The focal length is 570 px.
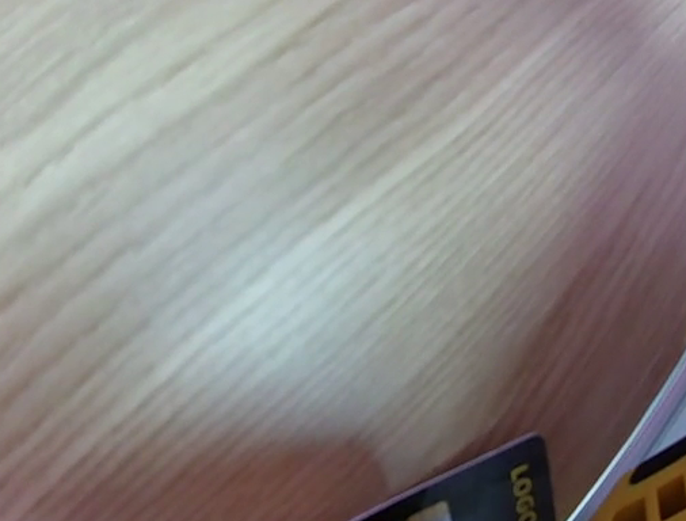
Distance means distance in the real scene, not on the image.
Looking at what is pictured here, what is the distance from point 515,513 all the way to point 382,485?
0.03 meters

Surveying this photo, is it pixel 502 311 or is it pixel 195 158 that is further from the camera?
pixel 502 311

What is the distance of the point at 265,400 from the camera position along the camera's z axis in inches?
3.05

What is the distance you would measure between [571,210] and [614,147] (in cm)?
2.0

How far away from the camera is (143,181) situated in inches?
2.52

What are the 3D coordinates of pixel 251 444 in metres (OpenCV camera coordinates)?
(-0.013, 0.026, 0.077)

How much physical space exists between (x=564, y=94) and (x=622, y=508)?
0.09 m

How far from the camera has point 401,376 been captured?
0.09 meters

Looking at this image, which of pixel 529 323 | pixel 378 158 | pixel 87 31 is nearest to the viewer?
pixel 87 31

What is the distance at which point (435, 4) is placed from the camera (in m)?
0.08

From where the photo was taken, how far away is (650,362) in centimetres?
13.3

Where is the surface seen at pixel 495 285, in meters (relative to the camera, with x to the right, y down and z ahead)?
(0.026, 0.004, 0.096)

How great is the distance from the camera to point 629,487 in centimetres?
11.6

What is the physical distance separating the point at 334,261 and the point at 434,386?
3.0 cm

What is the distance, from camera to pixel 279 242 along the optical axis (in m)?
0.07

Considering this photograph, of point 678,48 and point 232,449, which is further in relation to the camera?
point 678,48

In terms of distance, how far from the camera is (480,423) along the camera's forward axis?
0.332ft

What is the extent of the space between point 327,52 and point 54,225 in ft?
0.14

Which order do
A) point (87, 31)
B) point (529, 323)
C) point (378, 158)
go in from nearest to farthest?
point (87, 31) < point (378, 158) < point (529, 323)

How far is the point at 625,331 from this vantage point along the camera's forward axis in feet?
0.40

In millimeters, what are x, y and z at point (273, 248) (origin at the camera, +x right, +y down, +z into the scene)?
(-9, -1, 74)

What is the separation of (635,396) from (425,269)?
0.278ft

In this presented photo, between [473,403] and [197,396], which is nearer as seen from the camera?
[197,396]
